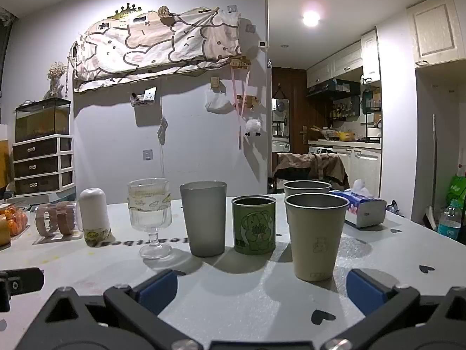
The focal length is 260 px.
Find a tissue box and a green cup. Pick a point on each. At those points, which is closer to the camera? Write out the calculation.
Tissue box: at (364, 212), depth ≈ 51.0 cm
Green cup: at (253, 212), depth ≈ 39.9 cm
Depths: 39.9 < 51.0
Closer to the camera: green cup
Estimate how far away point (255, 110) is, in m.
1.335
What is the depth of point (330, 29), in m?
1.919
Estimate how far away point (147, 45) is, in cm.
109.6
